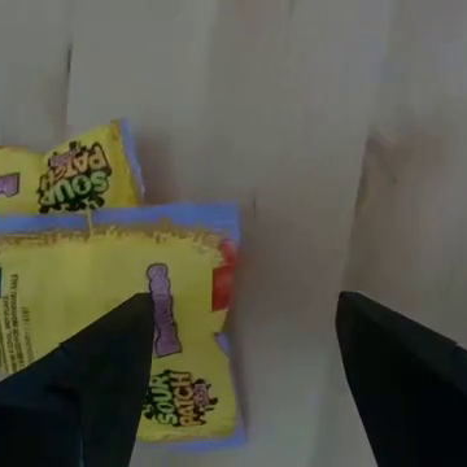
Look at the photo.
The yellow candy packet at (13, 180), left or right of the fingertips, and how much in mm? Number only. Use signs: + is right. Answer: -66
How far is it, along the gripper's heading, from the fingertips to the yellow candy packet at (13, 180) in mm? Number only. Answer: 29
Should the arm shift up or down, in the image from its camera, to be aimed at the yellow candy packet at (13, 180)? Answer: up
